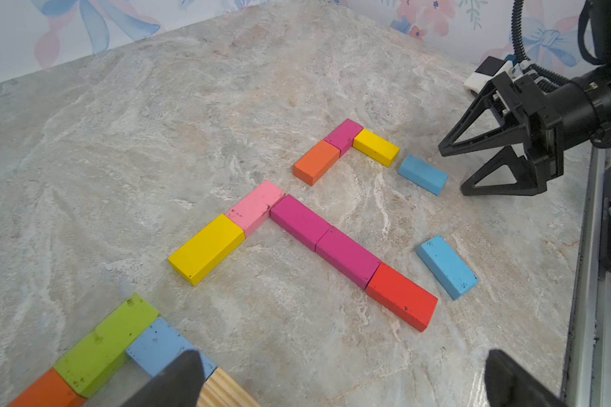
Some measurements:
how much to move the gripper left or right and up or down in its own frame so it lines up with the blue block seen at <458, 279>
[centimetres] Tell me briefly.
Go 10.9 centimetres right and 11.1 centimetres down.
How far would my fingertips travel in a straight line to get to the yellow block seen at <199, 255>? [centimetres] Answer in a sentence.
The distance from the fingertips to the yellow block seen at <199, 255> is 21.2 centimetres.
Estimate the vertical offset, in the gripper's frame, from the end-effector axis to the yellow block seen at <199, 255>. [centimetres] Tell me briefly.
Move the gripper 7.8 centimetres down.
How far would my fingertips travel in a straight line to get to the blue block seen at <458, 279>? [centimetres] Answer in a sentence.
The distance from the fingertips to the blue block seen at <458, 279> is 22.2 centimetres.
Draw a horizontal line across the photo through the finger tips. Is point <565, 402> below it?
Yes.
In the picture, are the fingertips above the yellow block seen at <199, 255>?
No.
